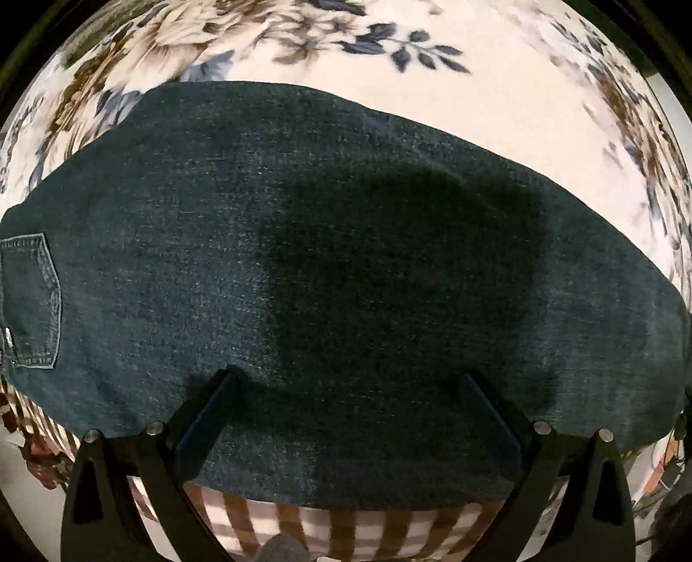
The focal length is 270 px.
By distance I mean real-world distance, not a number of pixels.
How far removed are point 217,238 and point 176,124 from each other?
0.08 m

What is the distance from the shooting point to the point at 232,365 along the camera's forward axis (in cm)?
10.8

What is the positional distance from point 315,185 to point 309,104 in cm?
4.6

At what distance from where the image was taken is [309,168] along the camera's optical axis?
0.10 m

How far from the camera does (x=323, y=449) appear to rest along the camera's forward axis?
0.359 feet

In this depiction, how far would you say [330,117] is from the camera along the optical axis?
104mm

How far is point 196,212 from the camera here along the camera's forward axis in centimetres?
10.5

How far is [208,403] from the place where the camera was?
85 mm

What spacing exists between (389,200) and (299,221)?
0.04 metres

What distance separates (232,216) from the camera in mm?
105

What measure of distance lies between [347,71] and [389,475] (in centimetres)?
20.7

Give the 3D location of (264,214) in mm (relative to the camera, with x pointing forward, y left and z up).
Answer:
(105, 34, 35)

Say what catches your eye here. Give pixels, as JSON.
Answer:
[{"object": "stitched back pocket", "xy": [32, 302]}, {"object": "brown-and-white checked blanket", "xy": [346, 529]}]

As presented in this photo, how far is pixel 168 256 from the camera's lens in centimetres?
10.5

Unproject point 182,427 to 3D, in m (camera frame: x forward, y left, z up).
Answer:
(0.066, 0.051, -0.041)
